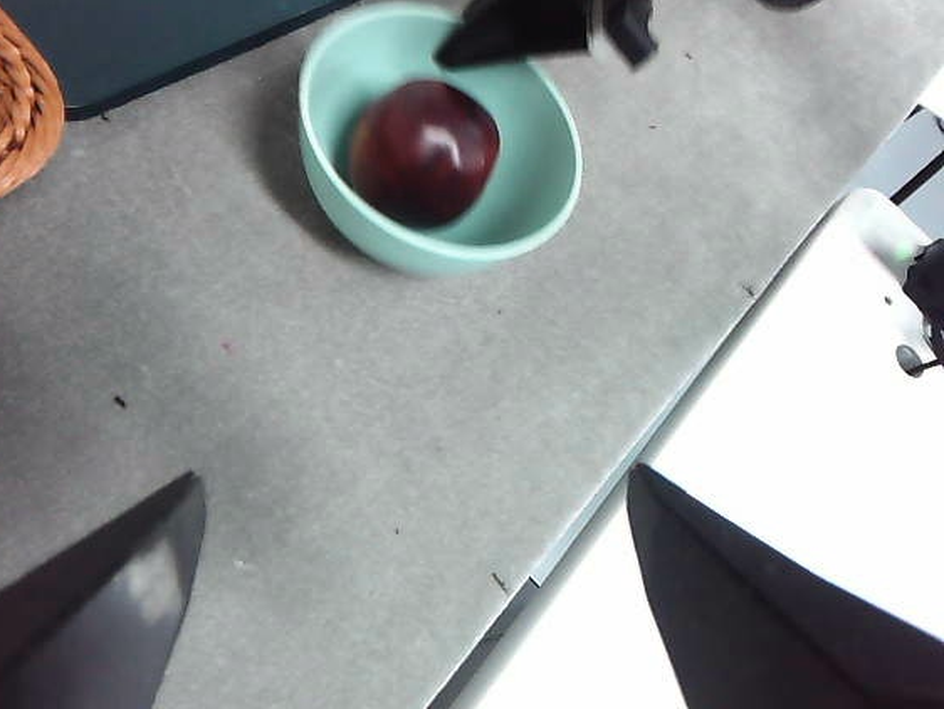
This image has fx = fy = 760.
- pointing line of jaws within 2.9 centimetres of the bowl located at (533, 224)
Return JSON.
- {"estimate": false}
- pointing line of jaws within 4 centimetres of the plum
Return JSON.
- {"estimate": true}
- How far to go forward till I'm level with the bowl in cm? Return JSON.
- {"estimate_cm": 20.9}
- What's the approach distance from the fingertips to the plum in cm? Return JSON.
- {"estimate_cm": 20.8}
